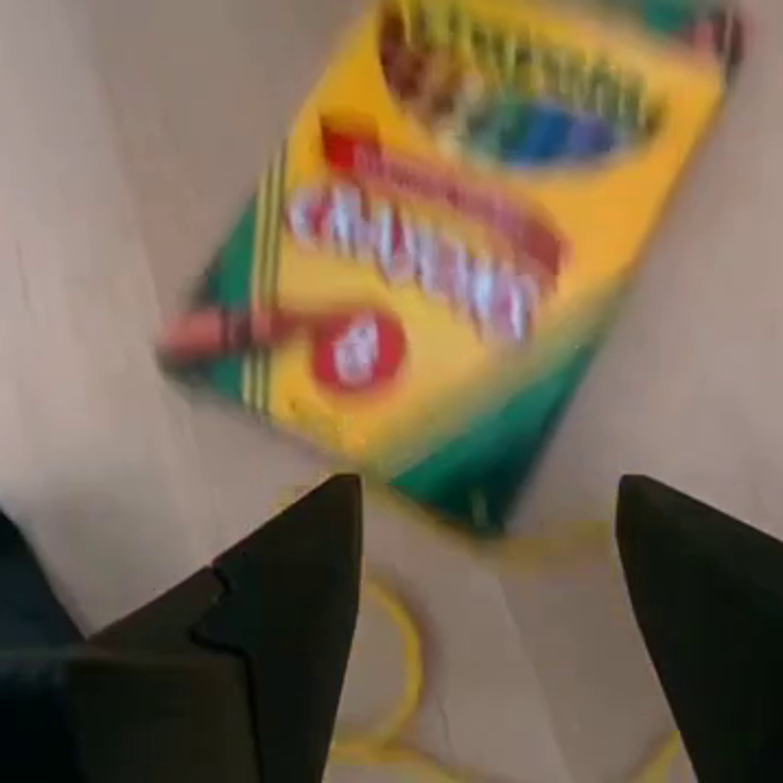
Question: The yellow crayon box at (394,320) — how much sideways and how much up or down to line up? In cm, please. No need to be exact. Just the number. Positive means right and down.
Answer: (-2, -2)

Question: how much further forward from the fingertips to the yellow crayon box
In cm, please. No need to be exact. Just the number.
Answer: 3

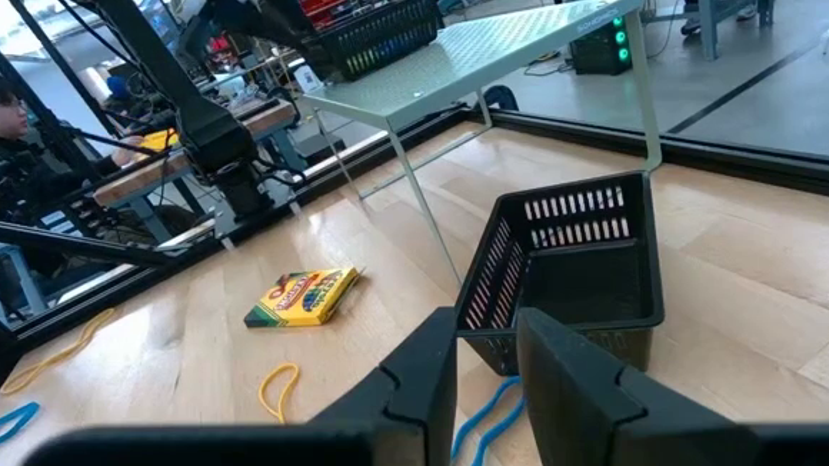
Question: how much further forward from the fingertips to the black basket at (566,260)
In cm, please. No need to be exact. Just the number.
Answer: 24

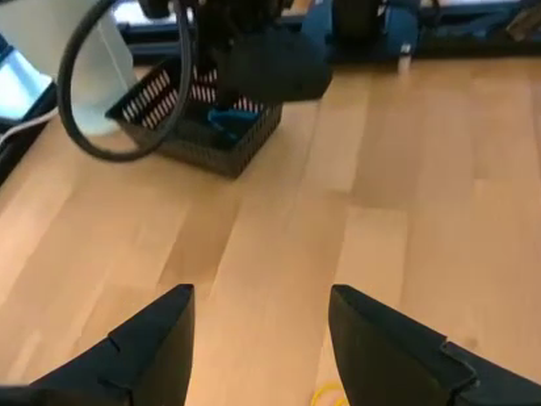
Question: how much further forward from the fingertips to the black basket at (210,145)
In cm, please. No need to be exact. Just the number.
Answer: 31

